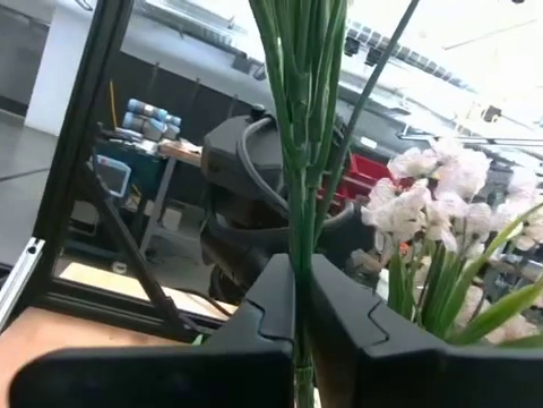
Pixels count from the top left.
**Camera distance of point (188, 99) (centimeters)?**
I'd say 415 centimeters.

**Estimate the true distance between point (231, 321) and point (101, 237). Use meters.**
Best guess: 2.86 meters.

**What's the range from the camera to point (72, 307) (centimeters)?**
Estimated at 55 centimeters.

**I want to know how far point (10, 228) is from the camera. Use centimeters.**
It's roughly 250 centimeters from the lens.

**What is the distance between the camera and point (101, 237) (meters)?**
2.64 meters from the camera.

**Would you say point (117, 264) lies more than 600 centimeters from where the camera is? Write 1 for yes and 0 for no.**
0

